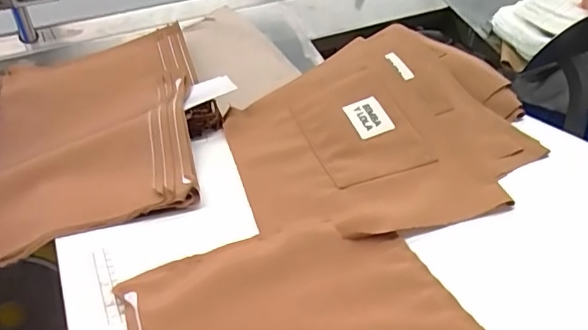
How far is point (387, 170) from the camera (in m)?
0.55
